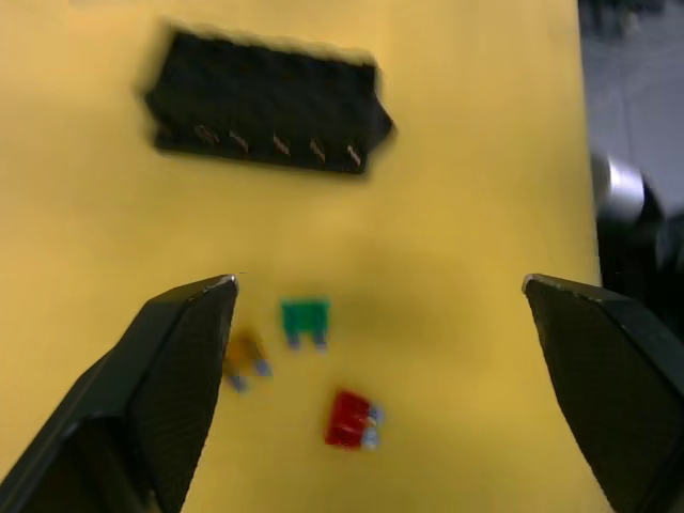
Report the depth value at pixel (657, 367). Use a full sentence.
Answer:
Pixel (657, 367) is at a depth of 2.4 inches.
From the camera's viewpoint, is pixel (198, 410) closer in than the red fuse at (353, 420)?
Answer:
Yes
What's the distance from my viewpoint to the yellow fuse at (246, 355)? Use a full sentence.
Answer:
Along the camera's viewing axis, the yellow fuse at (246, 355) is 6.0 inches out.
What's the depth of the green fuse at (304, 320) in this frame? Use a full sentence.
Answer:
In camera coordinates, the green fuse at (304, 320) has a depth of 6.4 inches.
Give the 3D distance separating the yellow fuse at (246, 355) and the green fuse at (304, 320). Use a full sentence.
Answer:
In the real scene, the yellow fuse at (246, 355) and the green fuse at (304, 320) are separated by 1.0 inches, point to point.
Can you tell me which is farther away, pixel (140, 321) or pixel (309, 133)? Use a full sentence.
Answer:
When pixel (140, 321) and pixel (309, 133) are compared by camera distance, the farther is pixel (309, 133).
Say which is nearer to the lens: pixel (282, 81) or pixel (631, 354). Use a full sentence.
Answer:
Of pixel (631, 354) and pixel (282, 81), the one nearer the lens is pixel (631, 354).
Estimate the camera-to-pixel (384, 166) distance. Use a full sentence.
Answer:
The estimated depth of pixel (384, 166) from the camera is 7.7 inches.
